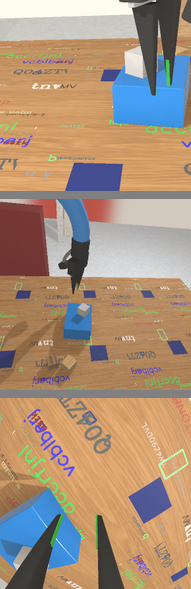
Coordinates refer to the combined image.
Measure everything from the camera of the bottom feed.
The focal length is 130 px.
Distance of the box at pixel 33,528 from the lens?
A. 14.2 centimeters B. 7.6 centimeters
A. 14.2 centimeters
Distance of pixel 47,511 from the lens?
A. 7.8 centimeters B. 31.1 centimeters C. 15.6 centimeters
C. 15.6 centimeters
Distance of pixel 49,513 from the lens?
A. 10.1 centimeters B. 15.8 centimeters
B. 15.8 centimeters
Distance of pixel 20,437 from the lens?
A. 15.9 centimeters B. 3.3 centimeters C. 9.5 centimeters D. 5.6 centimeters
A. 15.9 centimeters
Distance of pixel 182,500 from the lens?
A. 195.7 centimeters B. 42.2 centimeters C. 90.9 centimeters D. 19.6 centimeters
D. 19.6 centimeters
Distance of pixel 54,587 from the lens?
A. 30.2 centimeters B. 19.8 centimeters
A. 30.2 centimeters
